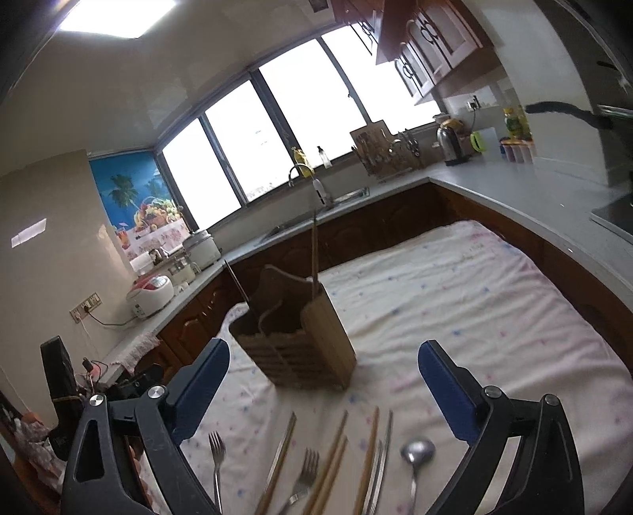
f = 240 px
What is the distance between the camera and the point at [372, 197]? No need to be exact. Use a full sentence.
The point at [372, 197] lies at roughly 49 in from the camera.
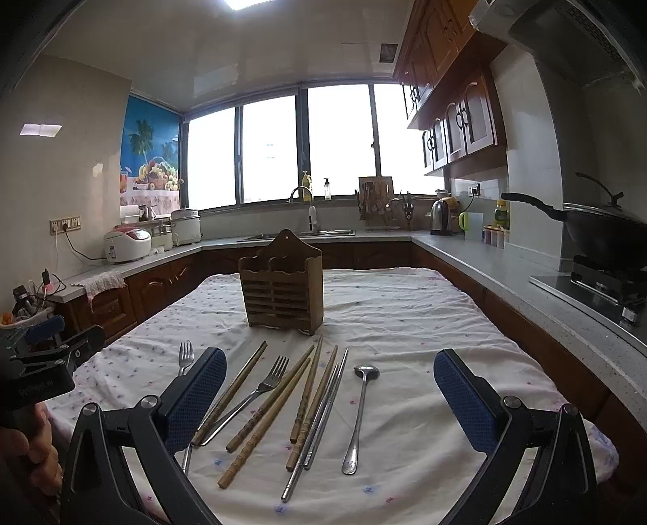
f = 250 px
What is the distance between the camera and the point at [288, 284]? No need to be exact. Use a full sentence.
The point at [288, 284] lies at roughly 17 in from the camera.
